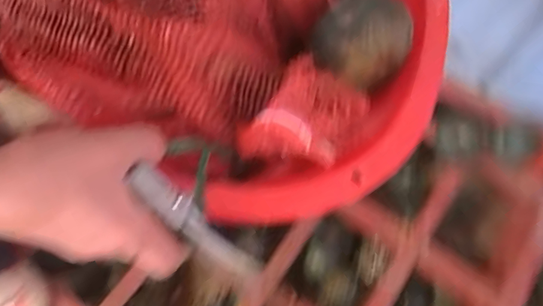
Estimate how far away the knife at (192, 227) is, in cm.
28.0
